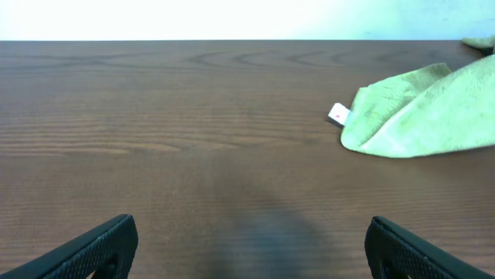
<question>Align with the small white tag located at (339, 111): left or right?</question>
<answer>Right, I think.</answer>
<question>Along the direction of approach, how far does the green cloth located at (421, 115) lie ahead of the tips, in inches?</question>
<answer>Around 8.6 in to go.</answer>
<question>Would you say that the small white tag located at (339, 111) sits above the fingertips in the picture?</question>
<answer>Yes.</answer>
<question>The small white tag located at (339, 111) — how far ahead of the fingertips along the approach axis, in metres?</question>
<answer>0.282 m along the approach axis.</answer>
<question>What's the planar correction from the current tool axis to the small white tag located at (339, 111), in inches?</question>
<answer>Go 5.2 in to the right and 2.2 in down.</answer>
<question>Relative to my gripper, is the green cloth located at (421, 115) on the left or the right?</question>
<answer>The answer is right.</answer>
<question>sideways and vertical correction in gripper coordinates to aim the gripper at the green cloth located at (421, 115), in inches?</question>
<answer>The alignment correction needed for the green cloth located at (421, 115) in gripper coordinates is 8.3 in to the right and 1.4 in down.</answer>
